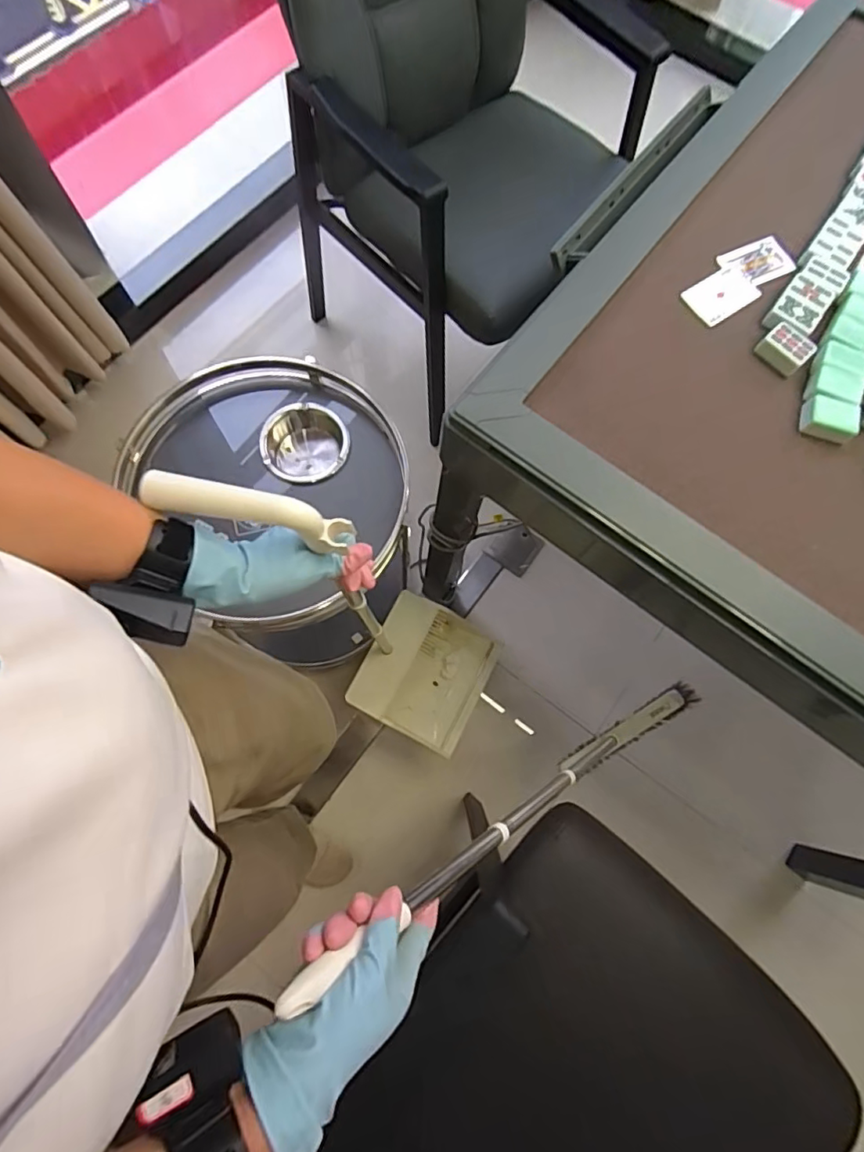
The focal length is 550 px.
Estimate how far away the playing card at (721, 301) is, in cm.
71.1
